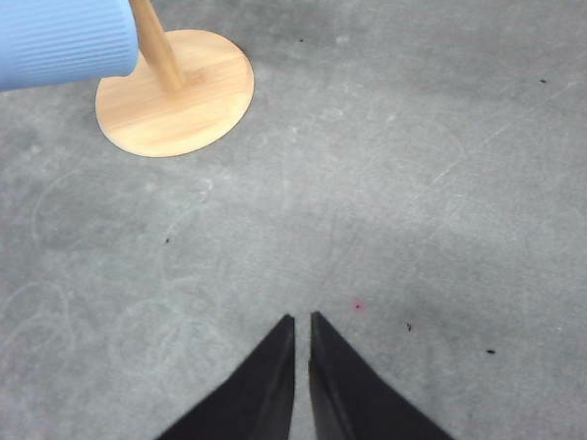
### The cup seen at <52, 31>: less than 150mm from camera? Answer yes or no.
no

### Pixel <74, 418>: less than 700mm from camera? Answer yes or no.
yes

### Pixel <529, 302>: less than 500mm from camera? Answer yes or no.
yes

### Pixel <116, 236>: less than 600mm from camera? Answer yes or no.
yes

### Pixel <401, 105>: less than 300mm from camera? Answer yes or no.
no

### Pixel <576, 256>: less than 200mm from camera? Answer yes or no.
no

